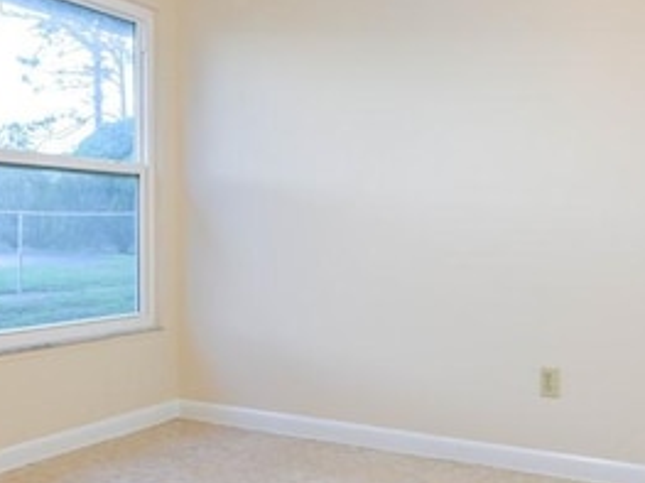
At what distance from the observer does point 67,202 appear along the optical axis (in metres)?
3.41

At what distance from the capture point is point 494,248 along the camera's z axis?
310cm

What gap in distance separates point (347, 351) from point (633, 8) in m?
1.89

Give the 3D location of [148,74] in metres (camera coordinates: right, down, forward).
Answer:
(-0.91, -0.86, 3.80)

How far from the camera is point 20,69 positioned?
3.21 metres

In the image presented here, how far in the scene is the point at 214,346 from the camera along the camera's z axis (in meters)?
3.83

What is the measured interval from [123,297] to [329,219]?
3.80 feet

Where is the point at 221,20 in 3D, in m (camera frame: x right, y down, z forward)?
(-0.52, -1.14, 3.80)

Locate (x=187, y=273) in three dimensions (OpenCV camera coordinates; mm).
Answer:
(-731, 175, 3926)

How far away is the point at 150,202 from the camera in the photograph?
150 inches

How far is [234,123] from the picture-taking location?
377cm

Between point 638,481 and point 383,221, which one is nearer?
point 638,481

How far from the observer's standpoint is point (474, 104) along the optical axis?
314 cm

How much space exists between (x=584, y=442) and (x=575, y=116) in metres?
1.31

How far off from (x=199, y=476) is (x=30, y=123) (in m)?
1.70

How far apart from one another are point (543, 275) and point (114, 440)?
2.13 m

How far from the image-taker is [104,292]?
11.9ft

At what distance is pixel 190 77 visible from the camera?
3.91 metres

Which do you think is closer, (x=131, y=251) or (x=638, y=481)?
(x=638, y=481)

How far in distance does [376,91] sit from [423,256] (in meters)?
0.79
